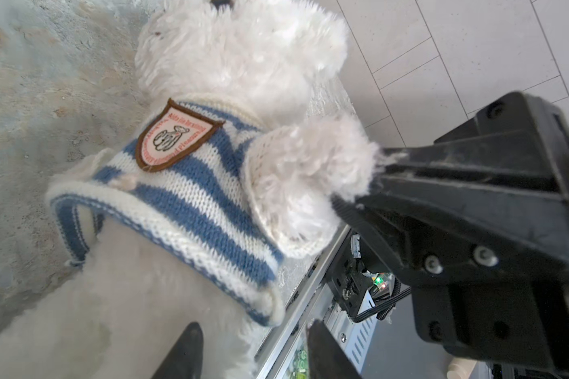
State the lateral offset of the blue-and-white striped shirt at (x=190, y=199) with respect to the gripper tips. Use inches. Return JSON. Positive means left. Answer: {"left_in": 0.9}
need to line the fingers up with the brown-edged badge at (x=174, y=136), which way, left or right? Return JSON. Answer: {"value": "left"}
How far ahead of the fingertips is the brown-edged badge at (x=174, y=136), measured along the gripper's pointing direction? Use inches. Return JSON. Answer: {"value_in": 2.1}
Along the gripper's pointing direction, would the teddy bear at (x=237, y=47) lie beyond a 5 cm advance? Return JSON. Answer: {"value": true}
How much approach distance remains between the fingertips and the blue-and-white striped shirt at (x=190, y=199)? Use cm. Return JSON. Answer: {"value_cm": 2.6}
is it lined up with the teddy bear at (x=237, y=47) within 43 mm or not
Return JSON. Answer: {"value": false}
